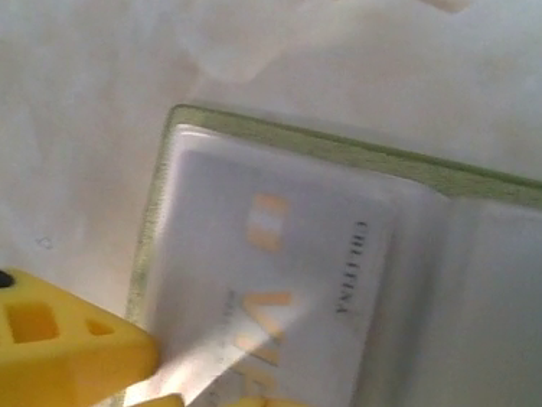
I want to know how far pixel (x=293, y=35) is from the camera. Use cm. 13.0 cm.
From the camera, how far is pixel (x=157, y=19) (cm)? 15.4 cm.
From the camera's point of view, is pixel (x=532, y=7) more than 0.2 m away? No.
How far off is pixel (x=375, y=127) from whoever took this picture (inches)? 4.7 in.
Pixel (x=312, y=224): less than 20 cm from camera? Yes.
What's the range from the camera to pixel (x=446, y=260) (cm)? 10.6 cm.
